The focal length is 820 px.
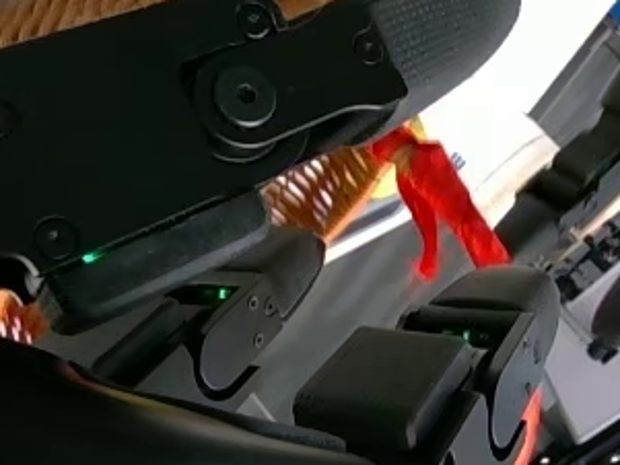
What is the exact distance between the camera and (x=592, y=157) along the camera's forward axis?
35.8 centimetres

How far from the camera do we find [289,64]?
0.085 metres

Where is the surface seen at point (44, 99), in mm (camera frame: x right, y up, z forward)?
(-24, 12, 76)

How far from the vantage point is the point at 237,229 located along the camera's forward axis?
84 mm

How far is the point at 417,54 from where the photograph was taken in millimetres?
93

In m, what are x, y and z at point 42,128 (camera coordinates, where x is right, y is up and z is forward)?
(-0.024, 0.009, 0.075)

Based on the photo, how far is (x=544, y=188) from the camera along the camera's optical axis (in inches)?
14.12

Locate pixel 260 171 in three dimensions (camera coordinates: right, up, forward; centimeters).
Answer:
(-0.5, 0.6, 8.3)

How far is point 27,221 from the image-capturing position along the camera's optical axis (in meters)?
0.073

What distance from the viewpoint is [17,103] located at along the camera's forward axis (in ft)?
0.246

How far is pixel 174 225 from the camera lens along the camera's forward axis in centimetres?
8.0

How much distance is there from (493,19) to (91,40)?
0.167 ft

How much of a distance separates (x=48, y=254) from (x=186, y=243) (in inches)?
0.51

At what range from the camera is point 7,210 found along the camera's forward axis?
0.073m

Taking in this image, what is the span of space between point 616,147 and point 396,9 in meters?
0.296
